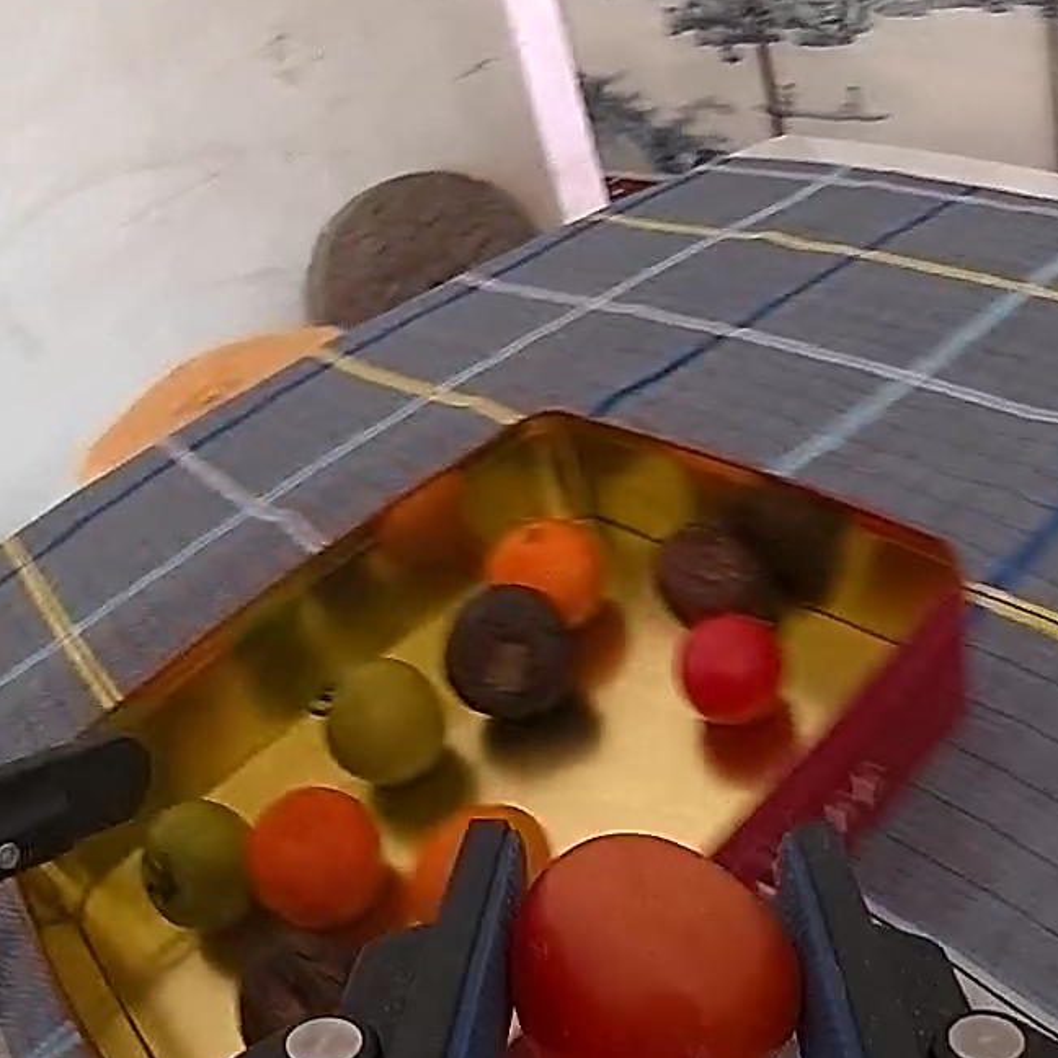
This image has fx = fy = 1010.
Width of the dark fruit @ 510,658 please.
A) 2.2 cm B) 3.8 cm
B)
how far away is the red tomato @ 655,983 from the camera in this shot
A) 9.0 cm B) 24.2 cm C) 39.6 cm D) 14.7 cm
A)
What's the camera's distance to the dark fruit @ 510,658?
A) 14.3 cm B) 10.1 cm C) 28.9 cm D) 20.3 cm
C)
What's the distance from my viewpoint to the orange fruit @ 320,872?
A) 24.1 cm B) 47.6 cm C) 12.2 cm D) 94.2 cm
A)
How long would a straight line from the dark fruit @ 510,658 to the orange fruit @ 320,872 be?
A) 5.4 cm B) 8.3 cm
B)
